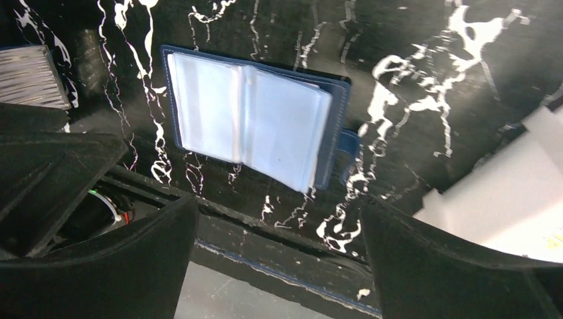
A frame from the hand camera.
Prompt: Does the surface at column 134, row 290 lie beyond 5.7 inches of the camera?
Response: No.

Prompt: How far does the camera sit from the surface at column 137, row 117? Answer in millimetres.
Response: 298 millimetres.

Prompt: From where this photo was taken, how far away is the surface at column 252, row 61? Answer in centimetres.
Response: 22.3 centimetres.

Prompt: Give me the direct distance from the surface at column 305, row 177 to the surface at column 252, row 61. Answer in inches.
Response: 4.0 inches.

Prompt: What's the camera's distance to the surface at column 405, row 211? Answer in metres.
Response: 0.263 metres.

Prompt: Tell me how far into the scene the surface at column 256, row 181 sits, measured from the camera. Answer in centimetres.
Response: 30.0 centimetres.

